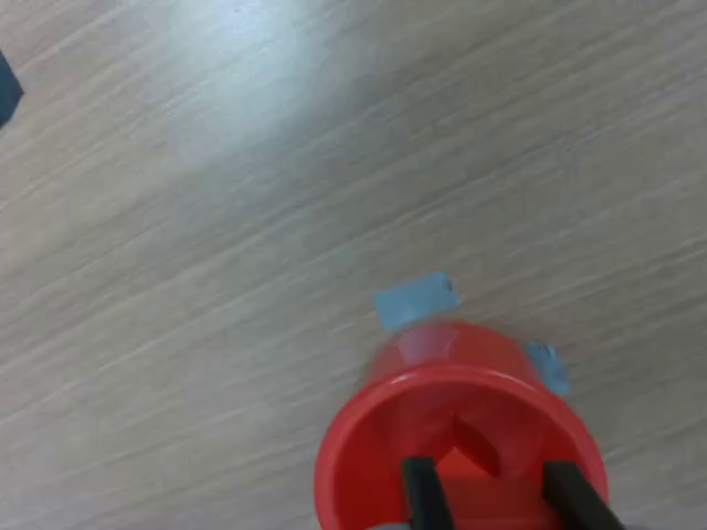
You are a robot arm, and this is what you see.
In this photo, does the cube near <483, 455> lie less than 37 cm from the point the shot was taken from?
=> Yes.
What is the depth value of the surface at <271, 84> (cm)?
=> Approximately 27.2 cm.
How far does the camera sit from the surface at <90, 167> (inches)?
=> Approximately 11.4 in.
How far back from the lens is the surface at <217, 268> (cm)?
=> Approximately 29.4 cm.
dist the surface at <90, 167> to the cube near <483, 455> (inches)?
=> Approximately 8.0 in.
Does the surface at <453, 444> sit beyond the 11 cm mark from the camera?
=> Yes.
